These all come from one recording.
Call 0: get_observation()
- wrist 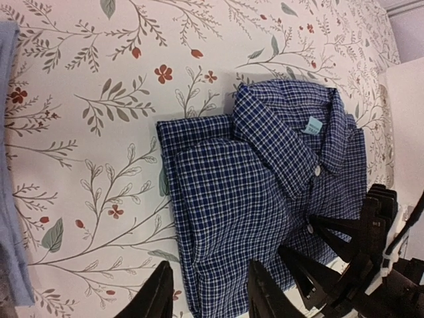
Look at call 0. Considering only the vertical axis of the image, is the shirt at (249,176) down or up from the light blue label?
down
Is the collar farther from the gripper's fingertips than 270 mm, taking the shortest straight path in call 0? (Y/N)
N
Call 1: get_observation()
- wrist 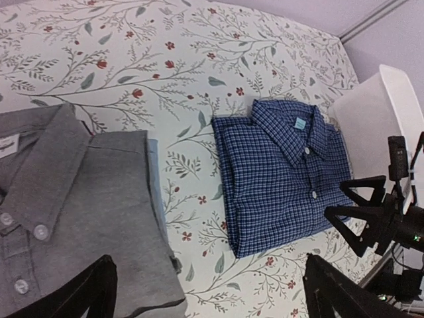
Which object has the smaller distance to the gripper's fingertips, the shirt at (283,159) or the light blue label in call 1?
the shirt
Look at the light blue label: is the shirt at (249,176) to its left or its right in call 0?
left
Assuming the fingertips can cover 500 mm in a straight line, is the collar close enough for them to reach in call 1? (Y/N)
Y
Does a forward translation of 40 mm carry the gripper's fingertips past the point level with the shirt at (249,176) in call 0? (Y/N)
N
